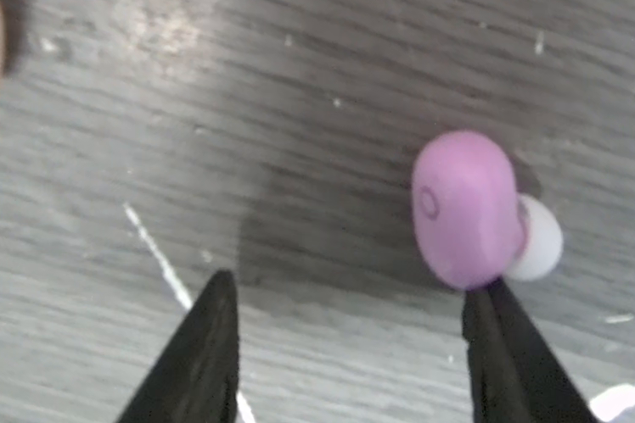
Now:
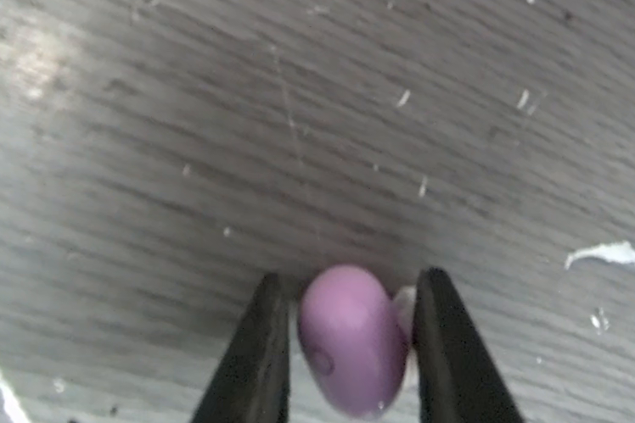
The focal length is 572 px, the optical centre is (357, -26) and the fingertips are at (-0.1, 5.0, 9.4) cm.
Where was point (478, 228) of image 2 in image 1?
[611, 87]
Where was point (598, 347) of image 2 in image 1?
out of view
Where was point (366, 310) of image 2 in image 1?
[489, 172]
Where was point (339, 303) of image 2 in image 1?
[460, 166]
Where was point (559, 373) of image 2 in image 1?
out of view
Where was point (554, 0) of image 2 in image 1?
out of view
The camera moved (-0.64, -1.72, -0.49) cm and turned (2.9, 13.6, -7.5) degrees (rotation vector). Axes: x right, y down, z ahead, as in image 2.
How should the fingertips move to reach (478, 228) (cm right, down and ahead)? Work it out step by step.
Match in image 1: (611, 87)
Lens distortion: small, but non-square pixels can throw off triangulation
Depth by eye ~ 10.2 cm
Right of the camera ~ 2.2 cm
Down from the camera ~ 4.3 cm
From the fingertips = (right, down, depth) - fingertips = (2.2, 4.3, 10.2) - (-0.1, 5.0, 9.4) = (2.3, -0.7, 0.8) cm
Between the fingers? maybe
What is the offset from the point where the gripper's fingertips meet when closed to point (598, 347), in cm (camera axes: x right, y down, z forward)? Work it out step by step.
Match in image 1: out of view, so can't triangulate
Depth by eye ~ 11.5 cm
Right of the camera ~ 4.9 cm
Down from the camera ~ 7.1 cm
From the fingertips = (right, down, depth) - fingertips = (4.9, 7.1, 11.5) - (-0.1, 5.0, 9.4) = (5.0, 2.1, 2.1) cm
Between the fingers? no
